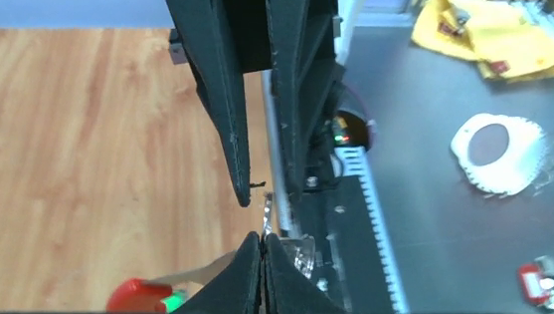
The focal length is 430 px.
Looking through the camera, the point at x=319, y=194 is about 561 mm away.
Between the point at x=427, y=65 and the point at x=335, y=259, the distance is 412 mm.
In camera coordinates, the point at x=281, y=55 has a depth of 144 mm.
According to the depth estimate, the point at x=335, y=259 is 505 mm from the camera.
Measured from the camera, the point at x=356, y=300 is 476 mm away.
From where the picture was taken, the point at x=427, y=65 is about 748 mm away.
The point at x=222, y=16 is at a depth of 157 mm.
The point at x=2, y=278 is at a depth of 455 mm.
